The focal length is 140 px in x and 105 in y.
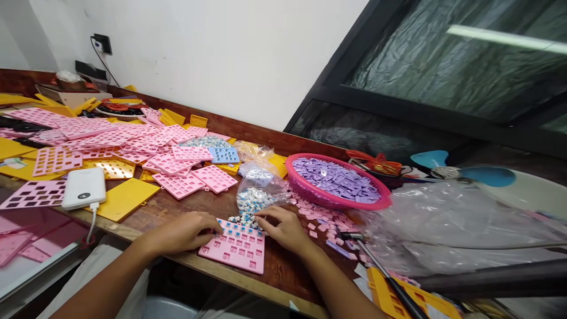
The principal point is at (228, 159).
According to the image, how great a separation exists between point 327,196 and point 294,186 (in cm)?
12.4

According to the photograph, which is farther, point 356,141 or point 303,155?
point 356,141

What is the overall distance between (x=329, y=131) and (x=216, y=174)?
0.744 metres

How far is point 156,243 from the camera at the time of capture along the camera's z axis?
0.225m

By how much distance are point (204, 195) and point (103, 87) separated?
1017mm

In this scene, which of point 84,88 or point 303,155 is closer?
point 303,155

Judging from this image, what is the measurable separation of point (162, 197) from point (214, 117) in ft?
1.959

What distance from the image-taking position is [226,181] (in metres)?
0.483

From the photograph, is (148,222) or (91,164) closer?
(148,222)

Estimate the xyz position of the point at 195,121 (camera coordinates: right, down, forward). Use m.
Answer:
(-0.193, -0.294, 0.816)

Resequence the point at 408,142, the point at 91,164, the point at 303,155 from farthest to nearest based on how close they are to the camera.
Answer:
the point at 408,142 > the point at 303,155 > the point at 91,164

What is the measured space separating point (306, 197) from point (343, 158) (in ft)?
1.462

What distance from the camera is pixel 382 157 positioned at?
26.07 inches

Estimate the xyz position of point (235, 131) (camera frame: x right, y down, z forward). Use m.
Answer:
(0.035, -0.213, 0.795)

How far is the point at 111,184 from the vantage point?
39.1 cm

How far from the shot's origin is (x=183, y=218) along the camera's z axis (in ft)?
0.868

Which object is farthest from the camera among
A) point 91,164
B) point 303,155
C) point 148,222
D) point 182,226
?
point 303,155

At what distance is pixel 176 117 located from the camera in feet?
2.725

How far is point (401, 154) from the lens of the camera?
30.20 inches

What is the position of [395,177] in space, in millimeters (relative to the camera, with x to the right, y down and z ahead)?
(666, 94, 561)

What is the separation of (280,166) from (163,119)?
2.152 ft

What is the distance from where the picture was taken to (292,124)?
0.718 meters

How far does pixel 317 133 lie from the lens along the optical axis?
2.791 feet
